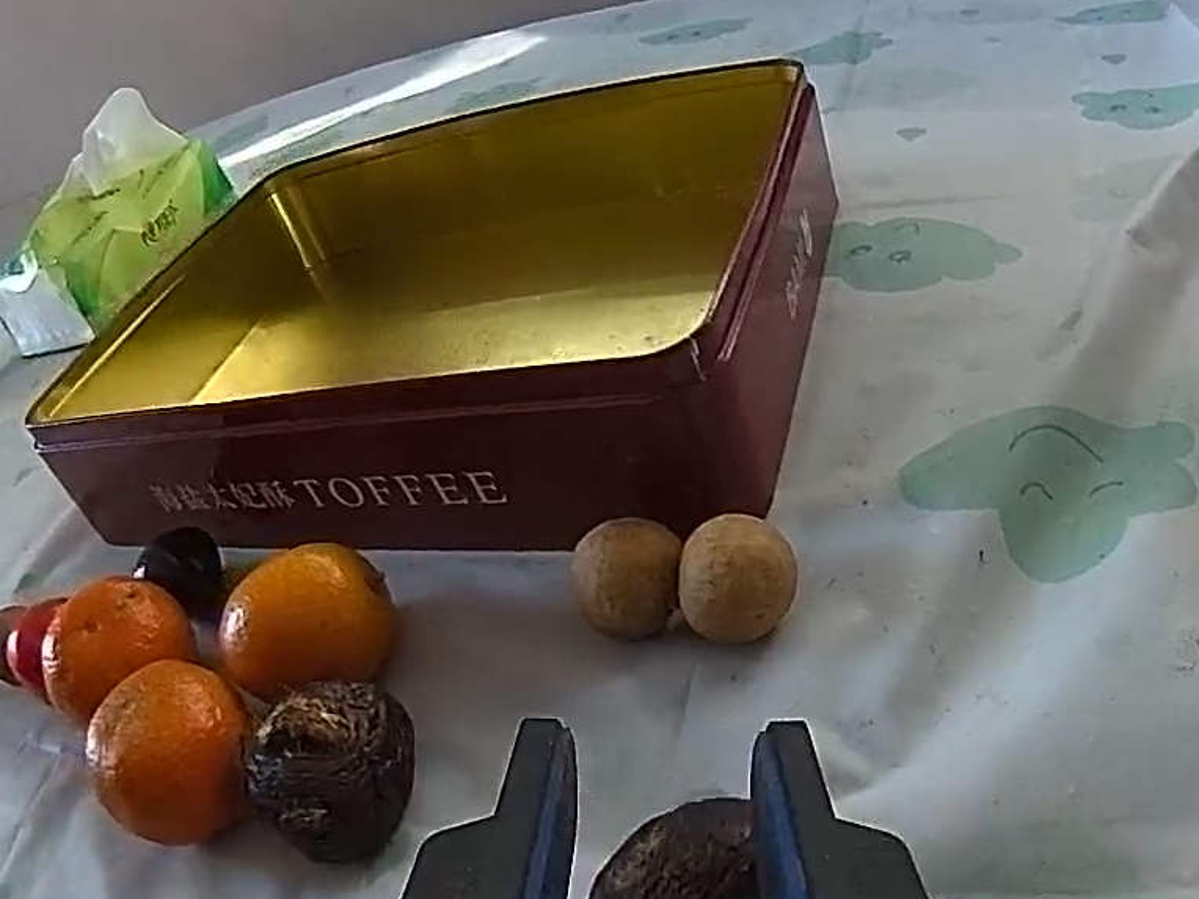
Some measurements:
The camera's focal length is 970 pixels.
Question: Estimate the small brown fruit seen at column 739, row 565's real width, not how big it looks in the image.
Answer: 22 mm.

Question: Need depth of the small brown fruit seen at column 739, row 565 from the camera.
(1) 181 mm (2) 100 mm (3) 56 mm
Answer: 1

